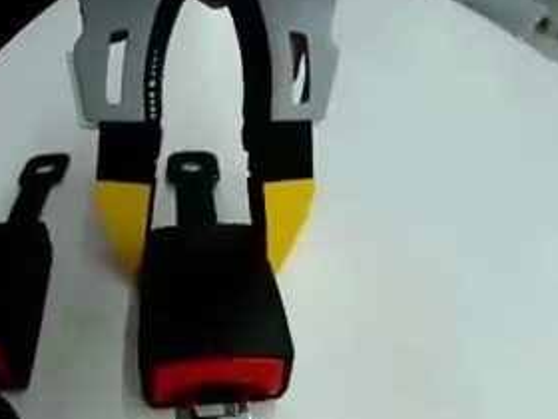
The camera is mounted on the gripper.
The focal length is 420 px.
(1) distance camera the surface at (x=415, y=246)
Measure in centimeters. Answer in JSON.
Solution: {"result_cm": 23.3}
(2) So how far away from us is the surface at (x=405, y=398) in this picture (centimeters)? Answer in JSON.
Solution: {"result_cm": 16.0}
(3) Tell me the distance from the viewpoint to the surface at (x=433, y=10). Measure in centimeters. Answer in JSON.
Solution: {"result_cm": 93.4}
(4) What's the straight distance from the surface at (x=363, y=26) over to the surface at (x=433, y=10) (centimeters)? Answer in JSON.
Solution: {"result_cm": 48.1}
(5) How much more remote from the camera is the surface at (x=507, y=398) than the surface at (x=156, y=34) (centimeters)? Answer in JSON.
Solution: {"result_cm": 2.6}
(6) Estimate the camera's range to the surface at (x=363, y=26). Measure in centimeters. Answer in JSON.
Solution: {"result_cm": 60.0}
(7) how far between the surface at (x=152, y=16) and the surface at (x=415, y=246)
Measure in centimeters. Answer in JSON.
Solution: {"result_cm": 17.7}
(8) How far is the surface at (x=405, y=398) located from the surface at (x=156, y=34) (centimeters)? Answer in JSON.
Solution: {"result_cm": 17.2}
